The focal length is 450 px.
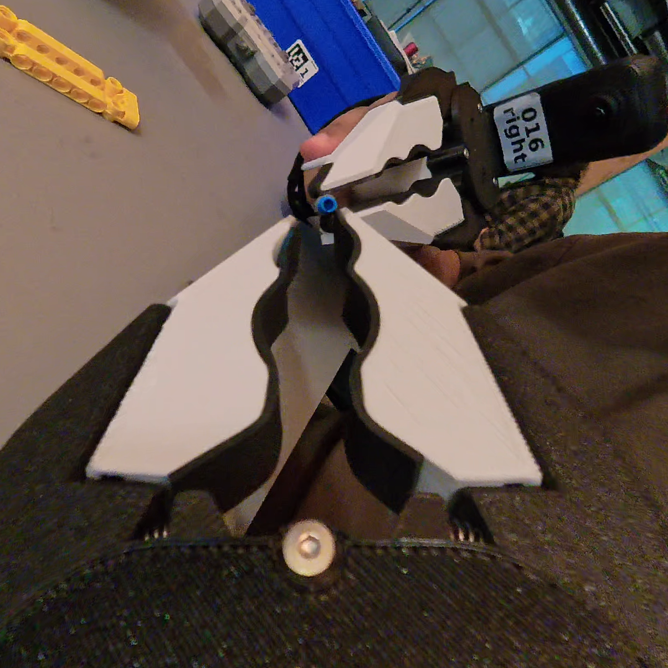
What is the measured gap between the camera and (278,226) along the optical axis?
0.393 feet

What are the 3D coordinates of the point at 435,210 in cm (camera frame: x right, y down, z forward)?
(4.6, -6.1, 20.1)

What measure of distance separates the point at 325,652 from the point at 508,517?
2.9 cm

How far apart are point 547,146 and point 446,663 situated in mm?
253

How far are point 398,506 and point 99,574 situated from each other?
0.045 m

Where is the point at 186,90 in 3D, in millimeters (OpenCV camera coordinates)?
(-99, -166, 271)

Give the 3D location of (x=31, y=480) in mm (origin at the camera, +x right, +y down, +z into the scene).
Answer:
(-43, 19, 65)

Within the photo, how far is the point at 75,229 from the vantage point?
15.4 cm

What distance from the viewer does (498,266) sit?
397 mm

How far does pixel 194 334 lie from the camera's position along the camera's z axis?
0.088 metres

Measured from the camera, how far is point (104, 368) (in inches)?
3.17

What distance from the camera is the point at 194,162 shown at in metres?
0.241

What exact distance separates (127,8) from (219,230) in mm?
170

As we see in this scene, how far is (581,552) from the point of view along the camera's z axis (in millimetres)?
62

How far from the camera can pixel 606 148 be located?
0.214 metres

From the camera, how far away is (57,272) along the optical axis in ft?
0.466
